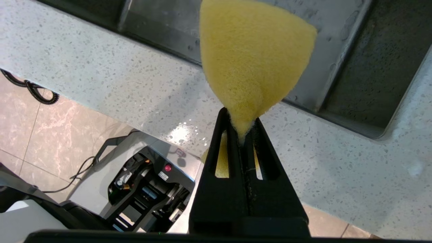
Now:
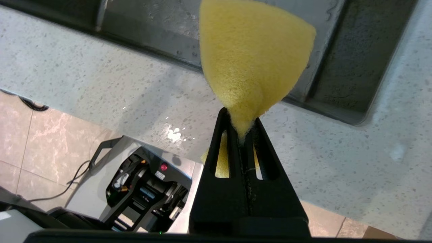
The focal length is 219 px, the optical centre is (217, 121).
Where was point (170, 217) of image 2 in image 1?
[170, 219]
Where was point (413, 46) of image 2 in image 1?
out of view
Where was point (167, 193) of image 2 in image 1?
[169, 195]
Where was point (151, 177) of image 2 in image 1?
[154, 177]
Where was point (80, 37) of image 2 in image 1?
[113, 37]
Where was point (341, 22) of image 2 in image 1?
[358, 38]
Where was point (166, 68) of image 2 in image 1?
[195, 72]
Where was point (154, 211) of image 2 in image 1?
[154, 212]
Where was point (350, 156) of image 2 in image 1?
[368, 169]
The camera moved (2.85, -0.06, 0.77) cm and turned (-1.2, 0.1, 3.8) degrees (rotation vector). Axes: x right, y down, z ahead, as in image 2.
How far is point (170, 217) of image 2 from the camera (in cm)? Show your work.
Match in image 1: (170, 219)
Lens distortion: small
Corrected for the turn = (170, 219) rotated by (1.2, -0.1, -3.8) degrees = (176, 216)
Parallax in x = 176 − 170 = 6 px, too small to triangulate
Depth by eye ≈ 104.7 cm
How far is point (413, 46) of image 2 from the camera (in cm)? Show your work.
Match in image 1: out of view, so can't triangulate
Depth by eye ≈ 22.9 cm
